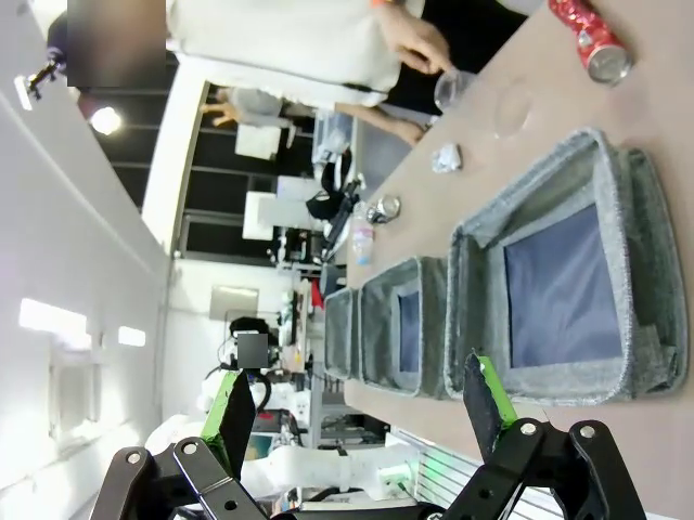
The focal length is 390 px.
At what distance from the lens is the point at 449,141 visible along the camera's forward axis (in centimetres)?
68.2

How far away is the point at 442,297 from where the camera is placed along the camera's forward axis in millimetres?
584

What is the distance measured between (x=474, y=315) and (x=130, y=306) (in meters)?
4.379

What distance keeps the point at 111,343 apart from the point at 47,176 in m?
1.935

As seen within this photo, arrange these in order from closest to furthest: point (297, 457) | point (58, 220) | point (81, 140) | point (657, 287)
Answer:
point (657, 287), point (297, 457), point (58, 220), point (81, 140)

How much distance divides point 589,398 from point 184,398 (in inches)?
228.77

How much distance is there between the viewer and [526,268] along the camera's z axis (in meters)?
0.447

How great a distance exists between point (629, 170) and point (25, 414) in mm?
2823

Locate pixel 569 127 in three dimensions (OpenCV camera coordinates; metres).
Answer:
(0.260, -0.165, 0.387)

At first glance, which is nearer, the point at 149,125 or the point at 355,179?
the point at 355,179

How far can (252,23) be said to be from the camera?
64.8 centimetres

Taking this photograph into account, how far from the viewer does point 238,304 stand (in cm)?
567.1

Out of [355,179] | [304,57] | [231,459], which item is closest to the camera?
[231,459]

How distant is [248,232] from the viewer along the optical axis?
523.7 cm

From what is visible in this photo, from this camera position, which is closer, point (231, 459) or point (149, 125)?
point (231, 459)

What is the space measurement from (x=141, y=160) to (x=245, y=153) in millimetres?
1500

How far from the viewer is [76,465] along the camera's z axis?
7.665 ft

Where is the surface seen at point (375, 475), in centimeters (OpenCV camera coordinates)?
(8.3, 55.5, 97.6)

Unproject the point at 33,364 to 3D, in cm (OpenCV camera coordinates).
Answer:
(-198.9, 60.5, 192.2)

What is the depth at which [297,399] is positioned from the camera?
249.6 cm

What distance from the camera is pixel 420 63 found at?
0.613m

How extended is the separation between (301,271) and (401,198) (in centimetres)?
476.3

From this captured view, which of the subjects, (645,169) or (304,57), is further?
(304,57)
